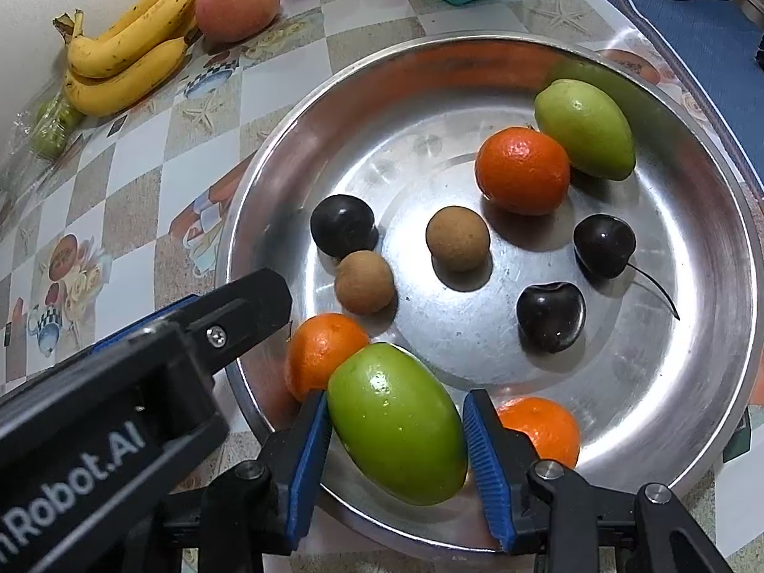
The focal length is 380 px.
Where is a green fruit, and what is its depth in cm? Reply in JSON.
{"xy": [396, 422], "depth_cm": 9.8}
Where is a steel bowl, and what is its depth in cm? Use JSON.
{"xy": [654, 388], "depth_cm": 12.7}
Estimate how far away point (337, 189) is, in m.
0.178
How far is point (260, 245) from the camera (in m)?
0.159
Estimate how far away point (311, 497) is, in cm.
7.9
